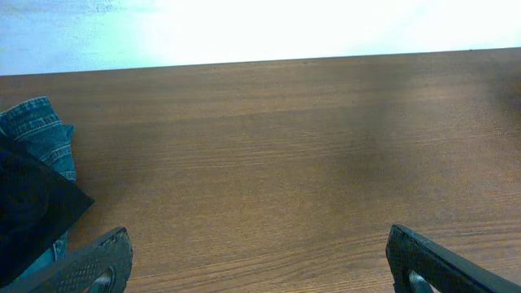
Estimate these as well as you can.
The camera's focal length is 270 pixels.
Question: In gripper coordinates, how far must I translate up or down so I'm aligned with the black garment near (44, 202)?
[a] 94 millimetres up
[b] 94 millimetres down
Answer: b

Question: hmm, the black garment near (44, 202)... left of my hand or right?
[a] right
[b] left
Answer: b

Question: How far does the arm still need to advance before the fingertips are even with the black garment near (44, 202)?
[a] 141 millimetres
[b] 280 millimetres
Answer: a

